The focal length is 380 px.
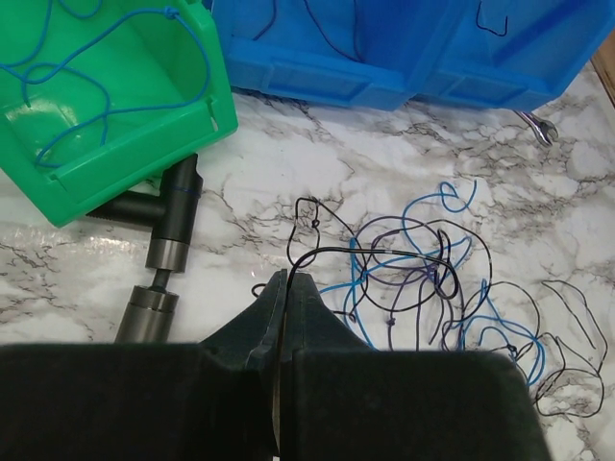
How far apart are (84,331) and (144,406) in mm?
227

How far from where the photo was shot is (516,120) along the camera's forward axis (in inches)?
15.81

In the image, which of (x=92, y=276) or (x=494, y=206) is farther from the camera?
(x=494, y=206)

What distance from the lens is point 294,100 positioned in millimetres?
299

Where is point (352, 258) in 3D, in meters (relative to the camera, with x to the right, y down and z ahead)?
(0.033, 0.019, 0.295)

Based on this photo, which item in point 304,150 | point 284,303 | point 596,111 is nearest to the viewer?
point 284,303

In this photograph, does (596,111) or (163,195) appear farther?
(596,111)

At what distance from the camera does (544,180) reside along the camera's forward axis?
403 mm

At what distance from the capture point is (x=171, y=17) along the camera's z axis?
186 mm

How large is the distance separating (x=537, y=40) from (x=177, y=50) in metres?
0.318

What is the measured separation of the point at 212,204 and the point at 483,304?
25.3 cm

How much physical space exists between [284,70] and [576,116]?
1.289 ft

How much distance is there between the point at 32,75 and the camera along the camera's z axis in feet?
0.747

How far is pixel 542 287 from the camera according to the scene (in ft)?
1.225

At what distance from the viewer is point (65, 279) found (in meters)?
0.219

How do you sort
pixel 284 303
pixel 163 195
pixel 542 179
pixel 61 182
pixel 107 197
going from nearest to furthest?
pixel 284 303, pixel 61 182, pixel 107 197, pixel 163 195, pixel 542 179

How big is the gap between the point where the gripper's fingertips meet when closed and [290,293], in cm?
3.3

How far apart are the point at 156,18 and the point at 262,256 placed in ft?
0.533

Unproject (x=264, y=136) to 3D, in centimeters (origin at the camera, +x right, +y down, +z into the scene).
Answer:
(-3.4, -7.4, 28.4)

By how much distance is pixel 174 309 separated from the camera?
218mm

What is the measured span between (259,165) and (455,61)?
0.172 meters

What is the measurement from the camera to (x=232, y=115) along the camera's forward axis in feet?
0.764

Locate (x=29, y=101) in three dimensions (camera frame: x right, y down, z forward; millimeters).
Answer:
(-169, -81, 224)

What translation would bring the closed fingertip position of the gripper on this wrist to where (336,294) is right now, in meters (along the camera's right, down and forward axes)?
(0.027, 0.026, 0.136)

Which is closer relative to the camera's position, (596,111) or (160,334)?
(160,334)

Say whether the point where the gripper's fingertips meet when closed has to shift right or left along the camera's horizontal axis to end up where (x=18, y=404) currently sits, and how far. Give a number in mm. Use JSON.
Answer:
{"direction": "left", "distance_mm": 17}

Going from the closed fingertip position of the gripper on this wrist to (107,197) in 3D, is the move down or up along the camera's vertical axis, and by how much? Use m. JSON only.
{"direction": "up", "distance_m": 0.039}
